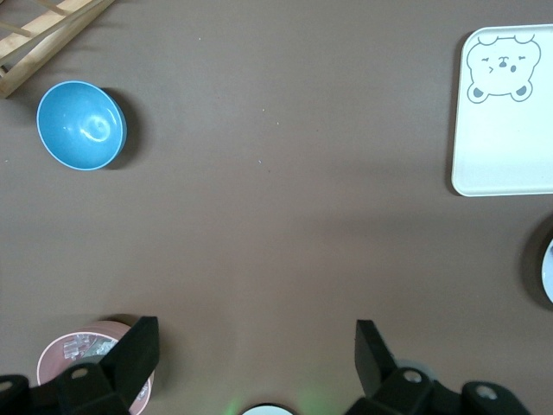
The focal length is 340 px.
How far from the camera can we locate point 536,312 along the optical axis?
0.635m

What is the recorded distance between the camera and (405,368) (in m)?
0.111

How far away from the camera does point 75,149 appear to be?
552 millimetres

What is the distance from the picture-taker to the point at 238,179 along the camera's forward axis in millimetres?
583

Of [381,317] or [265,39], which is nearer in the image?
[265,39]

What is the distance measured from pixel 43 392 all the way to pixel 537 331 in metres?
0.808

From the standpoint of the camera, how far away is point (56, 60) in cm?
54.2

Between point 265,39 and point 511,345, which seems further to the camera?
point 511,345

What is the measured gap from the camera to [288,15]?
1.711ft

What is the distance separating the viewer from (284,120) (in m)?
0.559

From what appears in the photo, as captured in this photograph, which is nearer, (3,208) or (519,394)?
(3,208)

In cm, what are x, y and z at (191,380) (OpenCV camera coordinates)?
(-17.9, 34.6, 67.9)

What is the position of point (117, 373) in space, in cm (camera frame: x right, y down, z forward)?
(-5.6, 5.6, 11.6)

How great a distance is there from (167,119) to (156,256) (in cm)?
24.7

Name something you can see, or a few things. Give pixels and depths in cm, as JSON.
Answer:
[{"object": "pink bowl", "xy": [60, 353], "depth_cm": 60.4}]

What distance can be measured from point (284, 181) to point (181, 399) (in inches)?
19.85

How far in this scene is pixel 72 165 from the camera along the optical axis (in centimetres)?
54.0

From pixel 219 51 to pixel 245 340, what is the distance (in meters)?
0.524
